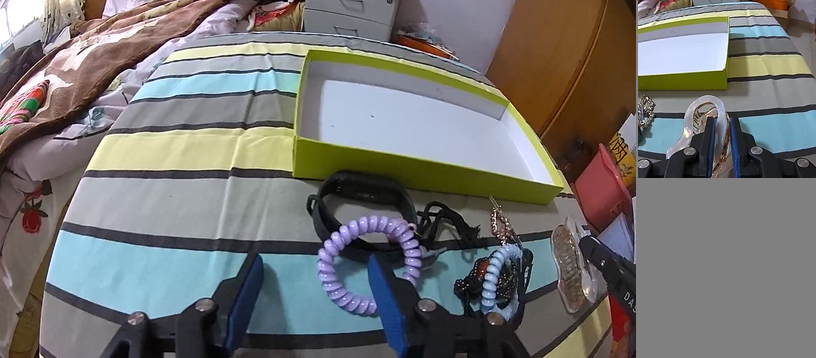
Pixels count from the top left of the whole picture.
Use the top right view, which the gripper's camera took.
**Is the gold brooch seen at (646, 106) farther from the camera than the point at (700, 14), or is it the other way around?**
point at (700, 14)

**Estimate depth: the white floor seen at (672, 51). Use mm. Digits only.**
251

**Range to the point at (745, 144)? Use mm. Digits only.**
87

